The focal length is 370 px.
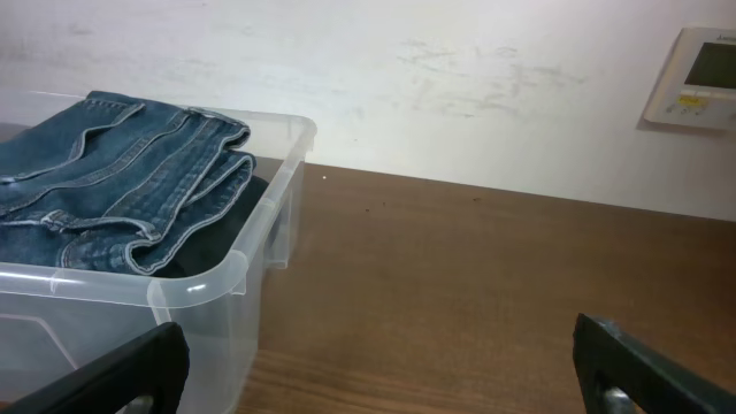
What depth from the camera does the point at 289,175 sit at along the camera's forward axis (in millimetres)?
278

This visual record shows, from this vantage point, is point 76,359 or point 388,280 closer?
point 76,359

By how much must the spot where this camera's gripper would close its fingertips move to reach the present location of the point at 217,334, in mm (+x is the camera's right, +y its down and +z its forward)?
(-82, 37, 112)

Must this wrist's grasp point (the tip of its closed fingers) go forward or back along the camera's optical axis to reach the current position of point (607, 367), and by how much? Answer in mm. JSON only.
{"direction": "back", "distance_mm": 22}

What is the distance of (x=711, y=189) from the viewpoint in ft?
1.881

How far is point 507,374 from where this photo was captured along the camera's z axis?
30.1 cm

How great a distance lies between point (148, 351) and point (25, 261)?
0.608ft

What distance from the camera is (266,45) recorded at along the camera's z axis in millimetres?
565

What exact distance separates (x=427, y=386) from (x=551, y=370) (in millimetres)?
111

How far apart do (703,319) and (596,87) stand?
0.322 metres

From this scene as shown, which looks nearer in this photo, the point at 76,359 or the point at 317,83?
the point at 76,359

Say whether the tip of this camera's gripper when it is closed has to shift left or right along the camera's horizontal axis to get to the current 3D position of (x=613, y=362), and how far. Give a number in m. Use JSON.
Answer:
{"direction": "right", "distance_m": 0.048}

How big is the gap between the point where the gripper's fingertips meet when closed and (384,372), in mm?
219

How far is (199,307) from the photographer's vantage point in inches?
7.06

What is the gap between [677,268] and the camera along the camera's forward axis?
46.4 centimetres

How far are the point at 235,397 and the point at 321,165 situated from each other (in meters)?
0.433

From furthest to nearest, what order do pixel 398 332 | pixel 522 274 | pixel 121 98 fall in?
pixel 522 274 > pixel 121 98 > pixel 398 332

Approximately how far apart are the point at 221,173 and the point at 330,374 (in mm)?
181

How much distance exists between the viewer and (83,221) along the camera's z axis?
22.1 centimetres

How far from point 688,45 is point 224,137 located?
58.1cm

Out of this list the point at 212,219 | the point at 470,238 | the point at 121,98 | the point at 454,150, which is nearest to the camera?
the point at 212,219

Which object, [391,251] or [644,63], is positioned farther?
[644,63]

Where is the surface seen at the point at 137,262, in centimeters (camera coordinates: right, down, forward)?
(-13.5, 3.4, 22.0)

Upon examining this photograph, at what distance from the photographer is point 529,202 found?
58.3cm

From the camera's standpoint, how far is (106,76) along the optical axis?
620 mm

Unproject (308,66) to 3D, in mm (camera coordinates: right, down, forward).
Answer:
(-86, -214, 571)

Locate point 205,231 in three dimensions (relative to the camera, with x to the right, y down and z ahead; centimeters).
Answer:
(-11.4, 1.9, 26.6)
